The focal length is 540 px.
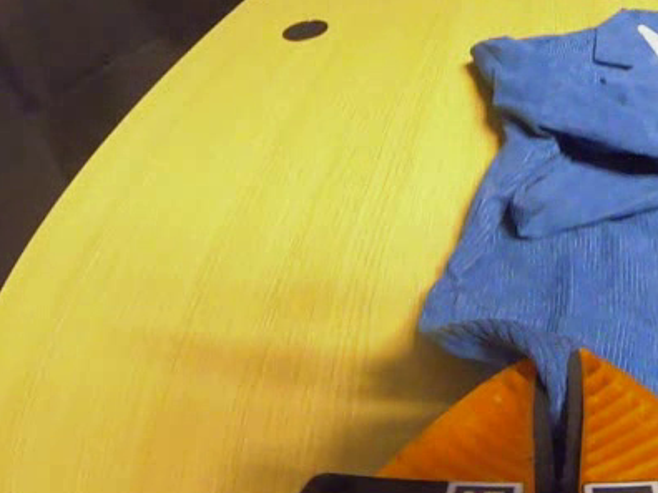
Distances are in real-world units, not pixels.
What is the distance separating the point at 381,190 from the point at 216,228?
133 mm

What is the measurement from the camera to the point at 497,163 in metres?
0.353

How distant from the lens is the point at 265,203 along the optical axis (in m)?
0.416

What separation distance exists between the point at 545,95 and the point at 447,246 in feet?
0.483

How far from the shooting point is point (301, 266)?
1.199ft

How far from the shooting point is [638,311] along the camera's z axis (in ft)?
0.861

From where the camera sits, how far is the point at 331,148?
442mm

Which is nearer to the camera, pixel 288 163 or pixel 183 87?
pixel 288 163

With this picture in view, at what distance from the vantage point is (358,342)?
1.035 ft

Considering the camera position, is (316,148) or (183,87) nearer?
(316,148)

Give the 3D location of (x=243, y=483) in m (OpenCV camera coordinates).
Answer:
(-0.062, 0.148, 0.274)

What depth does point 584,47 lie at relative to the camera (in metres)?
0.461

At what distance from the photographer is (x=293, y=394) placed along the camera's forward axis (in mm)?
304

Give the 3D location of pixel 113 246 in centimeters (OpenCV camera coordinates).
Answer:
(-18.4, 0.7, 42.3)

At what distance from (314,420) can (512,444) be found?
207 millimetres

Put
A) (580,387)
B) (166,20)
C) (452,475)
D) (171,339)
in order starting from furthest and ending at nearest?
(166,20) → (171,339) → (580,387) → (452,475)

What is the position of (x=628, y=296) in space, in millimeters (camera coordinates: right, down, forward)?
(169, 38, 271)

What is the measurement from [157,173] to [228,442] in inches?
11.10

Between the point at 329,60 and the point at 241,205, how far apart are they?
23.3 cm

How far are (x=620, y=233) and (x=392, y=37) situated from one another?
0.385m

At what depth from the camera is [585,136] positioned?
0.320 m

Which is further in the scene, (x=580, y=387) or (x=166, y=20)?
(x=166, y=20)

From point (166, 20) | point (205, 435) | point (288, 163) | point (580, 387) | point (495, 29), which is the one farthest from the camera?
point (166, 20)
